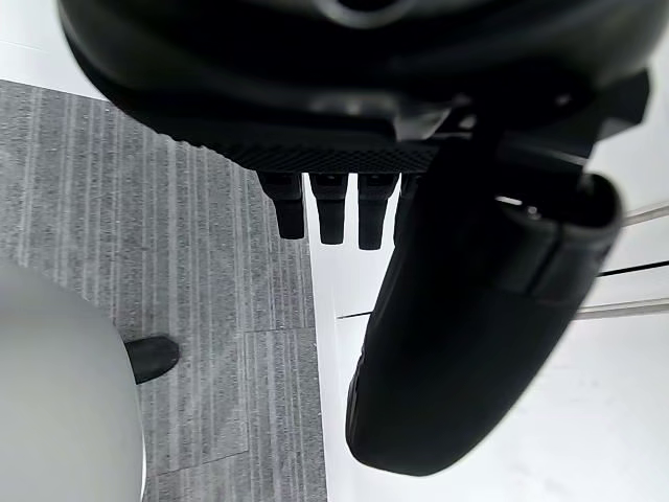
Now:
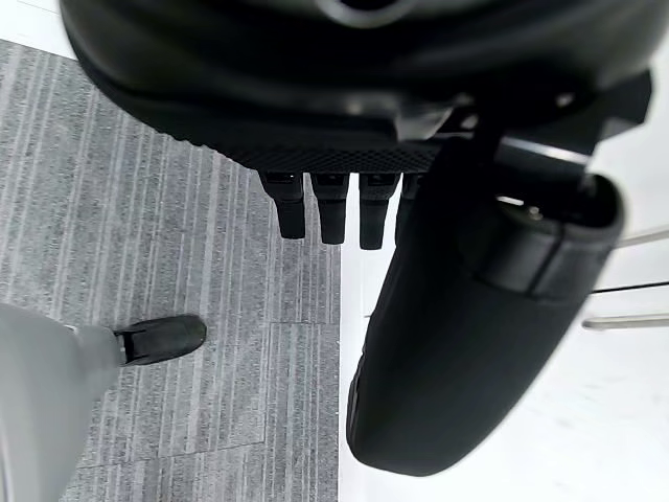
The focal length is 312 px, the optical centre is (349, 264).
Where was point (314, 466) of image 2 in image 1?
[301, 469]
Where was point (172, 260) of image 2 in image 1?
[136, 280]
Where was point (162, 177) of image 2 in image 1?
[116, 195]
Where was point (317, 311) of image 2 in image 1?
[291, 316]
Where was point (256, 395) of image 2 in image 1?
[236, 406]
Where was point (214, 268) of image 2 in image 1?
[181, 283]
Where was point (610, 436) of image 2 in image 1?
[559, 421]
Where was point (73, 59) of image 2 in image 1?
[11, 81]
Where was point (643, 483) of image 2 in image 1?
[590, 464]
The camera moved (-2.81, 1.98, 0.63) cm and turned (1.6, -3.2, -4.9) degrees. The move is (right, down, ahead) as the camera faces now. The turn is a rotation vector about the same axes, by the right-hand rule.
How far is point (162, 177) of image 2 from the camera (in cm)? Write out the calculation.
In image 1: (116, 195)
Lens distortion: small
Without the rotation = (116, 195) rotated by (-1.6, 3.2, 4.9) degrees = (149, 189)
Shift in x = 149 - 162 = -13 px
Pixels from centre = 149 - 349 = -200 px
Depth = (focal length * move right - pixels from centre * move ahead) / shift = (312 * (-2.81) - (-200) * 0.63) / (-13) = (-876.72 - (-126)) / (-13) = -750.72 / (-13) = 57.7 cm
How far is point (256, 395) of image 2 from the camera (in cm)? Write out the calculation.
In image 1: (236, 406)
Lens distortion: small
Without the rotation = (236, 406) rotated by (-1.6, 3.2, 4.9) degrees = (242, 404)
Shift in x = 242 - 256 = -14 px
Pixels from centre = 242 - 349 = -107 px
Depth = (focal length * move right - pixels from centre * move ahead) / shift = (312 * (-2.81) - (-107) * 0.63) / (-14) = (-876.72 - (-67.41)) / (-14) = -809.31 / (-14) = 57.8 cm
